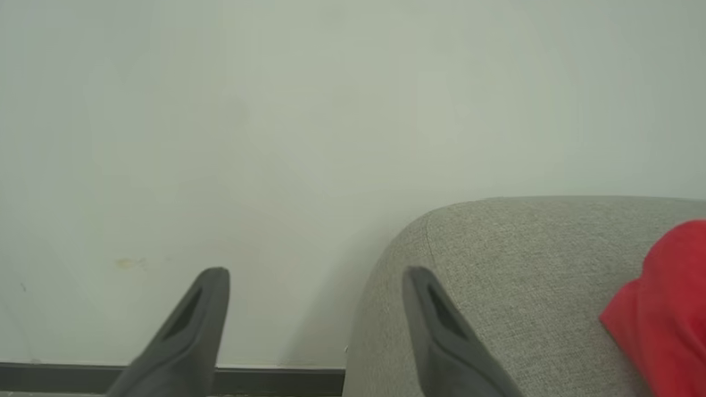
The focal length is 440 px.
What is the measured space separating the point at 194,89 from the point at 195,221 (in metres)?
0.125

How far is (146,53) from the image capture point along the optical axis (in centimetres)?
35.7

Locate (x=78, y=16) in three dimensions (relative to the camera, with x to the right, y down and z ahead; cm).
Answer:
(-20.9, -13.8, 34.3)

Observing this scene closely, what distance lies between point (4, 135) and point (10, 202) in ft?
0.225

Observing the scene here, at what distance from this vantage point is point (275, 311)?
479 millimetres

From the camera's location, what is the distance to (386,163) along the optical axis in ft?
1.330

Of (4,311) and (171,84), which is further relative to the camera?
(4,311)

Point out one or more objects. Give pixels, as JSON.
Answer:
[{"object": "seat", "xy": [475, 316]}]

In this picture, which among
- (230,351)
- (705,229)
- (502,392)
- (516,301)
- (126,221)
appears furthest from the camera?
(230,351)

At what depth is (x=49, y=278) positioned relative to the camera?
1.459ft

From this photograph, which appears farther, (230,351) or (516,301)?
(230,351)

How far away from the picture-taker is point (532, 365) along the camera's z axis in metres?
0.196

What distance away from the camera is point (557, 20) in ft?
1.184

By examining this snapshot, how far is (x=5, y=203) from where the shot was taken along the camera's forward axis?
405 millimetres

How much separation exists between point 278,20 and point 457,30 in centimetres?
13.6

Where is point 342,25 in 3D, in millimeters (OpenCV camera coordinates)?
(-8, -130, 356)

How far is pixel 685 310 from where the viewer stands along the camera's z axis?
0.521ft

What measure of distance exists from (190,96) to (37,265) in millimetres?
258
